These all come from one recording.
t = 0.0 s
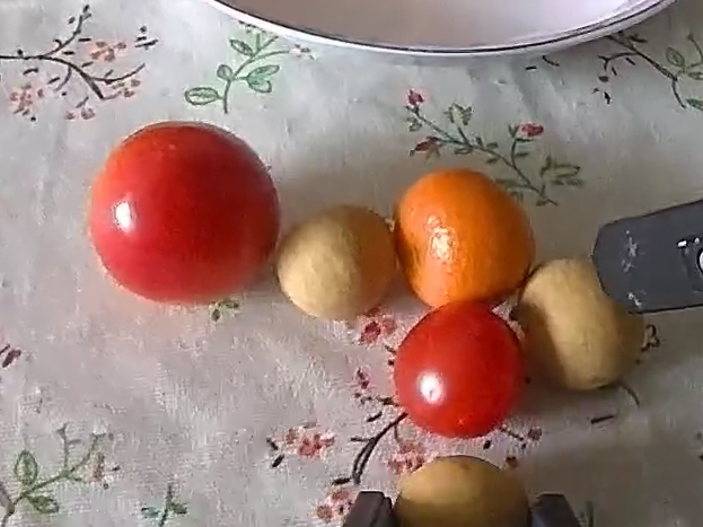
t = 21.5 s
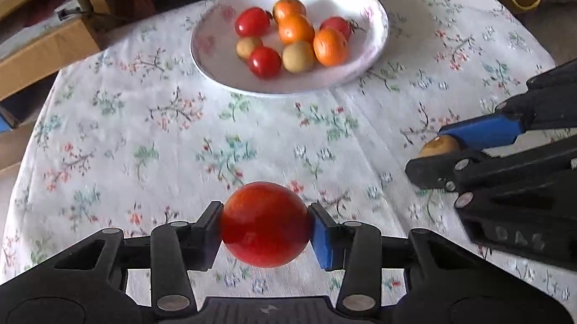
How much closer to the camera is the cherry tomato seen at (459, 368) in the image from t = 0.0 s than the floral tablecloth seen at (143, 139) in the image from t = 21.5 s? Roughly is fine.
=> 4 inches
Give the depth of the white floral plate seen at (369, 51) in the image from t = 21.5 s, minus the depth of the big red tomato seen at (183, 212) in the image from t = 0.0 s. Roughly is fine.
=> 3 inches
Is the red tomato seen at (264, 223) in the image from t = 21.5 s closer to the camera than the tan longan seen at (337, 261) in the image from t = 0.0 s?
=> yes
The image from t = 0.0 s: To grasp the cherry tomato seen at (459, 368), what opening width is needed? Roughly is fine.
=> 1 inch
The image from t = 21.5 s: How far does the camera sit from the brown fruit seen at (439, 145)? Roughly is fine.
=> 6 inches
